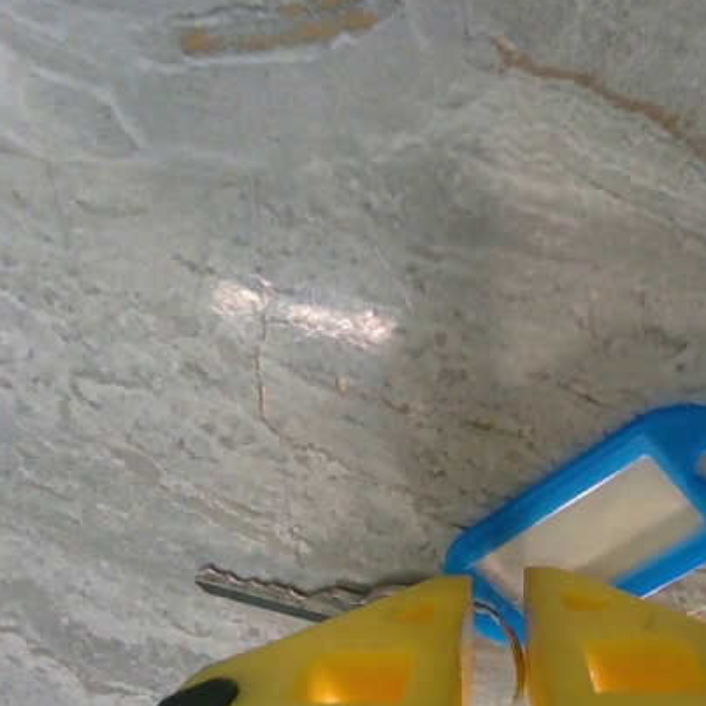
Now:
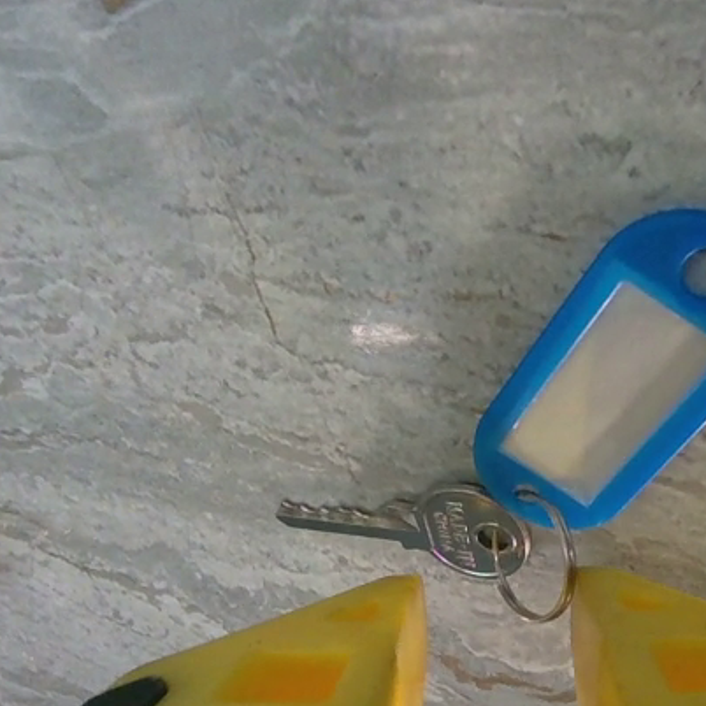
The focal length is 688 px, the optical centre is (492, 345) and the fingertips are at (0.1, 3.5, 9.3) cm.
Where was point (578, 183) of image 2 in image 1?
[629, 362]
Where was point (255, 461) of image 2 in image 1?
[187, 522]
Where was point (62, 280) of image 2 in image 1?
[3, 291]
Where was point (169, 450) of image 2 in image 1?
[79, 491]
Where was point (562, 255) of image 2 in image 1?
[592, 416]
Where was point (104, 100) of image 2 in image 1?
[140, 133]
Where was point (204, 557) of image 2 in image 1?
[81, 603]
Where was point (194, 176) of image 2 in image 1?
[224, 239]
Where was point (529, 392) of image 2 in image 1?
[522, 523]
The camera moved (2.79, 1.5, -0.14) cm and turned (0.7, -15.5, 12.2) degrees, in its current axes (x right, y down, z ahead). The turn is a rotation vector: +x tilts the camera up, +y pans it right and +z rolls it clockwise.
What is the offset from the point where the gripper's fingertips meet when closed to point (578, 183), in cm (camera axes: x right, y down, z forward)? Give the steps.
Match in image 1: (629, 362)
Lens distortion: small
Corrected for the turn = (629, 362) rotated by (-0.7, 15.5, -12.2) degrees = (839, 319)
Parallax in x = 839 - 578 = 261 px
Pixels from centre = 839 - 492 = 347 px
Depth = (focal length · move right - pixels from centre · move ahead) / parallax = (688 · 2.79 - 347 · (-0.14)) / 261 = (1919.52 - (-48.58)) / 261 = 1968.1 / 261 = 7.5 cm
Right of the camera = (x - centre x) · depth / focal length = (578 - 492) · 7.5 / 688 = 0.9 cm
Down from the camera = (y - centre y) · depth / focal length = (183 - 345) · 7.5 / 688 = -1.8 cm
Offset = (right, down, depth) - fingertips = (0.9, -1.8, 7.5) - (0.1, 3.5, 9.3) = (0.8, -5.3, -1.8) cm
Is that point where the fingertips would close? no
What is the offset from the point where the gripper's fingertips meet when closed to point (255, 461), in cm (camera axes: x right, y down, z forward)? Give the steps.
Match in image 1: (187, 522)
Lens distortion: small
Corrected for the turn = (187, 522) rotated by (-0.7, 15.5, -12.2) degrees = (429, 556)
Parallax in x = 429 - 255 = 174 px
Pixels from centre = 429 - 492 = -63 px
Depth = (focal length · move right - pixels from centre · move ahead) / parallax = (688 · 2.79 - (-63) · (-0.14)) / 174 = (1919.52 - 8.82) / 174 = 1910.7 / 174 = 11.0 cm
Right of the camera = (x - centre x) · depth / focal length = (255 - 492) · 11.0 / 688 = -3.8 cm
Down from the camera = (y - centre y) · depth / focal length = (461 - 345) · 11.0 / 688 = 1.9 cm
Offset = (right, down, depth) - fingertips = (-3.8, 1.9, 11.0) - (0.1, 3.5, 9.3) = (-3.9, -1.6, 1.7) cm
Is that point where the fingertips would close? no
